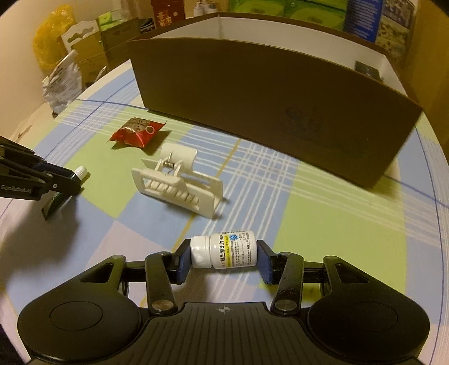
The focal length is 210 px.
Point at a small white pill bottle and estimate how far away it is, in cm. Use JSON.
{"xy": [230, 250], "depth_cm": 12.6}
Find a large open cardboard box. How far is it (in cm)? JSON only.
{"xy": [267, 98], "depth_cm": 18.4}
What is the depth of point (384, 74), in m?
0.211
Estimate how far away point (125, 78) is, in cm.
38.3
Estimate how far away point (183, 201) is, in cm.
17.8
